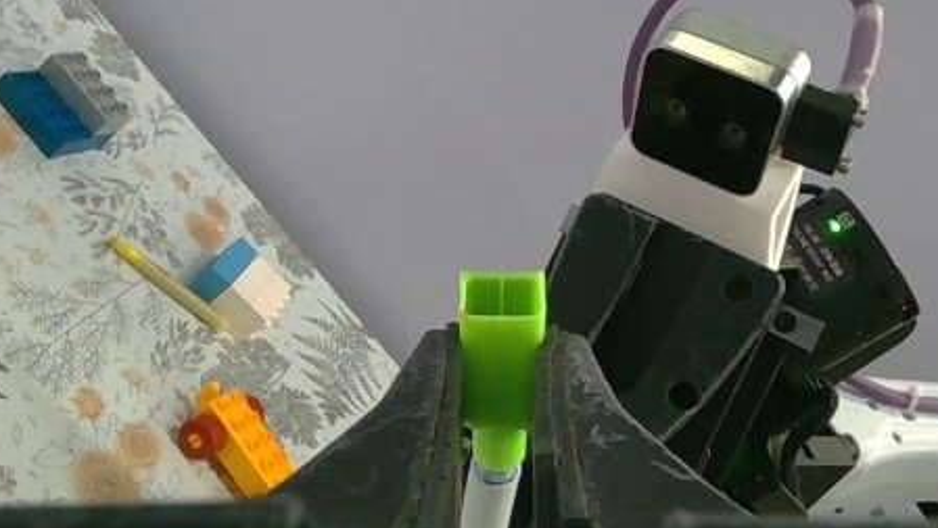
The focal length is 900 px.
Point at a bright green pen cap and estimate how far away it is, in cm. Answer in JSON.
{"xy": [502, 341], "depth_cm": 13.1}
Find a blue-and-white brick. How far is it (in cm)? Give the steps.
Location: (245, 291)
Edges: (216, 257), (271, 322)
Size in pixels = √((271 - 216)² + (322 - 257)²) = 85 px
Physical size ≈ 6.5 cm
Depth = focal length × physical size / size in pixels = 900 × 6.5 / 85 = 68.8 cm
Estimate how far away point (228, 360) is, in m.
0.661
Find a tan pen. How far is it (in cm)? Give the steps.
Location: (168, 284)
Edges: (110, 238), (229, 333)
Size in pixels = √((229 - 110)² + (333 - 238)²) = 152 px
Physical size ≈ 10.9 cm
Depth = focal length × physical size / size in pixels = 900 × 10.9 / 152 = 64.5 cm
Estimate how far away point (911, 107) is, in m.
0.758
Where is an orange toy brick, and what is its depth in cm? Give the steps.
Location: (235, 435)
Edges: (217, 469), (262, 412)
Size in pixels = √((262 - 217)² + (469 - 412)²) = 73 px
Physical size ≈ 4.5 cm
Depth = focal length × physical size / size in pixels = 900 × 4.5 / 73 = 55.5 cm
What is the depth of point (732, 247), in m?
0.263
